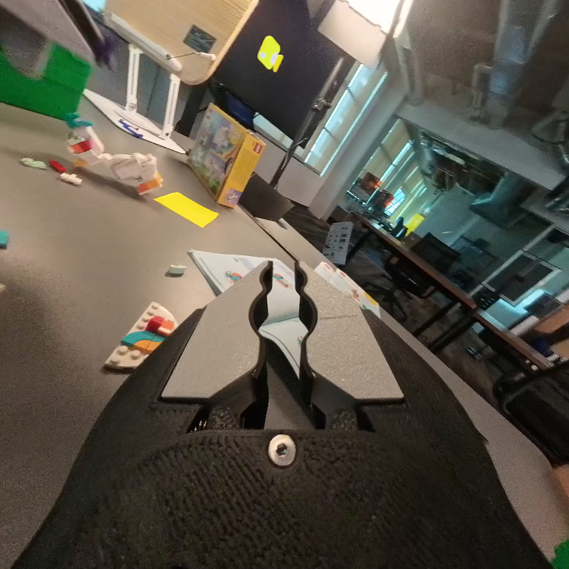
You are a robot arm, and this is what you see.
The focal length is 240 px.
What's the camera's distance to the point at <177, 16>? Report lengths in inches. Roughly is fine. 20
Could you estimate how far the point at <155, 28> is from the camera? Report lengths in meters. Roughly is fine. 0.51
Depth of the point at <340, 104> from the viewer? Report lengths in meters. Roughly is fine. 4.27
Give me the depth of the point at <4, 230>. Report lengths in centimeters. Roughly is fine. 18
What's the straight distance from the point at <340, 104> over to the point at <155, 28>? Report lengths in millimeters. 4779
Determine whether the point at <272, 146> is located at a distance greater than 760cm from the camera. No.
